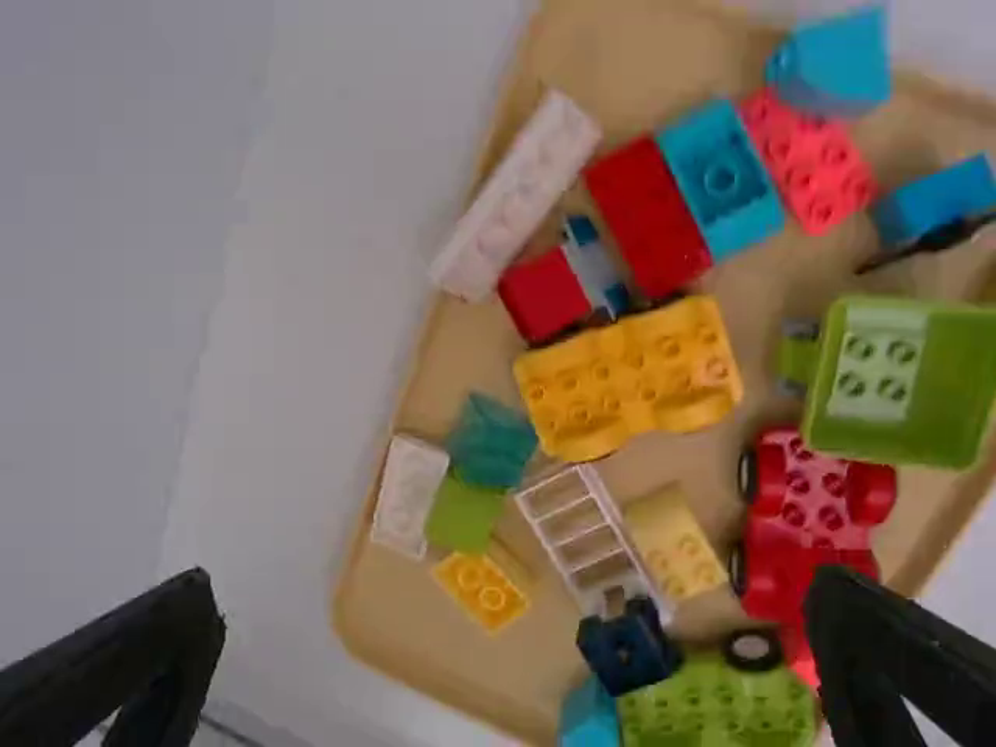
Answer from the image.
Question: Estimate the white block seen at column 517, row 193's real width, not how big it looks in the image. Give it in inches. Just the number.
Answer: 1.2

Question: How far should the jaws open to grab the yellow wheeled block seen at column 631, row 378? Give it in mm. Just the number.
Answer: 52

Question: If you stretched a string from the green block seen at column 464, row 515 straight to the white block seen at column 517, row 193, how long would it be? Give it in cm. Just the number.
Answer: 16.0

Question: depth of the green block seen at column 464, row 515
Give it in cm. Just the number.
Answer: 31.1

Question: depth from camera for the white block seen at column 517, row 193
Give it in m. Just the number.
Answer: 0.274

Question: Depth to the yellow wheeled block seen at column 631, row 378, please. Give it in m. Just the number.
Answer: 0.275

